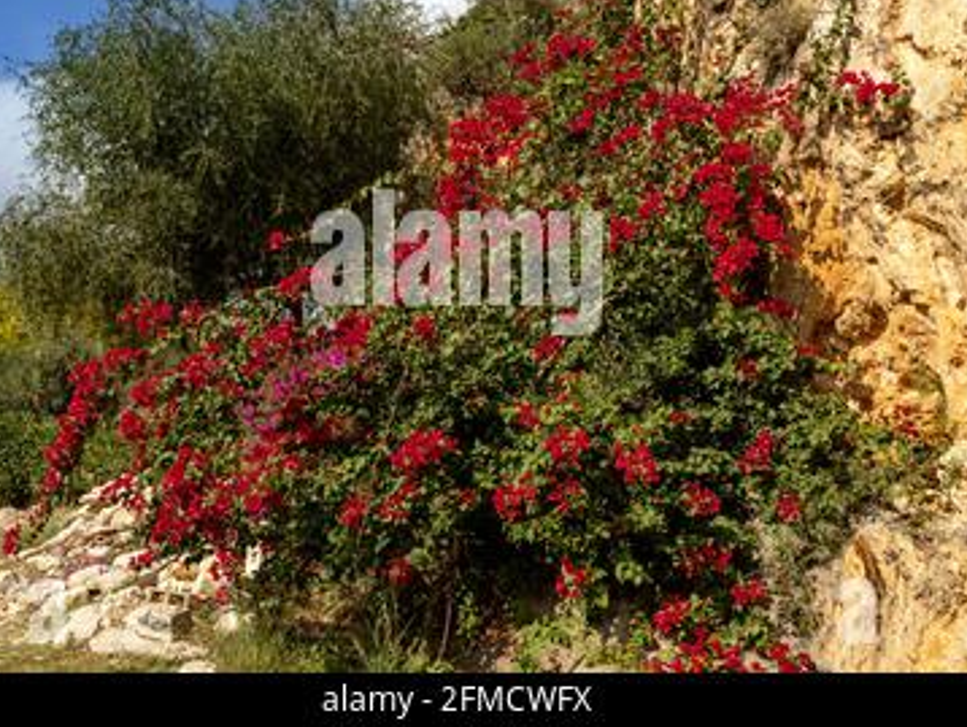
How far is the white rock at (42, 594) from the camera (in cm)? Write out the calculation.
Edges: (22, 603), (60, 579)
Actual size ≈ 34.3 cm
Size in pixels = √((60 - 22)² + (603 - 579)²) = 45 px
Focal length ≈ 1020 px
Depth = focal length · actual size / size in pixels = 1020 · 34.3 / 45 = 777.5 cm
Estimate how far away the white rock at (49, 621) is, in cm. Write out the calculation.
Edges: (65, 592), (30, 643)
Actual size ≈ 41.8 cm
Size in pixels = √((65 - 30)² + (643 - 592)²) = 62 px
Depth = focal length · actual size / size in pixels = 1020 · 41.8 / 62 = 687.7 cm
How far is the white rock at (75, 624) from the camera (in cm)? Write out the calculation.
Edges: (95, 604), (68, 644)
Actual size ≈ 31.7 cm
Size in pixels = √((95 - 68)² + (644 - 604)²) = 48 px
Depth = focal length · actual size / size in pixels = 1020 · 31.7 / 48 = 673.6 cm
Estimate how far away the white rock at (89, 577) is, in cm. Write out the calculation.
Edges: (69, 574), (106, 571)
Actual size ≈ 28.5 cm
Size in pixels = √((106 - 69)² + (574 - 571)²) = 37 px
Depth = focal length · actual size / size in pixels = 1020 · 28.5 / 37 = 785.7 cm
